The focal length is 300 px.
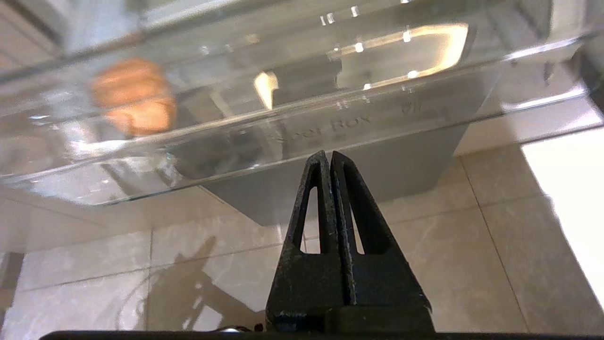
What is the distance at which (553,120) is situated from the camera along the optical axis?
3.281 ft

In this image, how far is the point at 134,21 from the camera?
368 mm

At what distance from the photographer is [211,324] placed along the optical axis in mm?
1051

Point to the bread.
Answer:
(134, 97)

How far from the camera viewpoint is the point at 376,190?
0.946 metres
